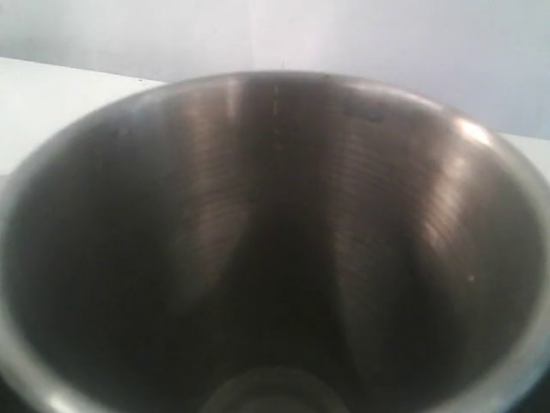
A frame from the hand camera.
### Is the separation between point x=120, y=88 and the camera under 50 cm?
[A] Yes [B] No
[A] Yes

### Give me the range from the camera to point x=274, y=47.
[A] 39.3 cm [B] 9.4 cm [C] 19.2 cm
[A] 39.3 cm

### need distance point x=281, y=40 to point x=148, y=40
[A] 8.2 cm [B] 13.9 cm [C] 4.8 cm
[B] 13.9 cm

### Depth reading at point x=487, y=96?
[A] 36.3 cm [B] 51.1 cm [C] 71.8 cm [D] 101.1 cm
[A] 36.3 cm

